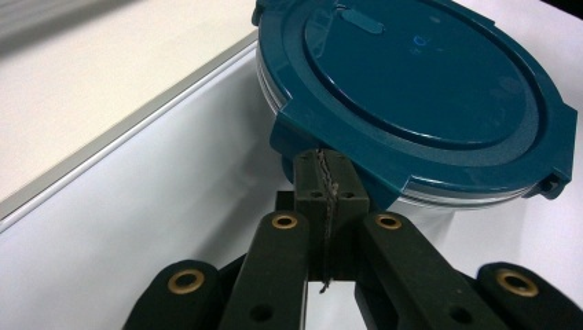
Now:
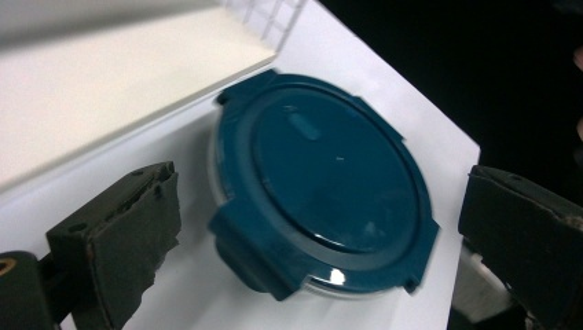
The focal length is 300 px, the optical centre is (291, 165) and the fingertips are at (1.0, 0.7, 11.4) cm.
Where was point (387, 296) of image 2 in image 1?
[521, 202]
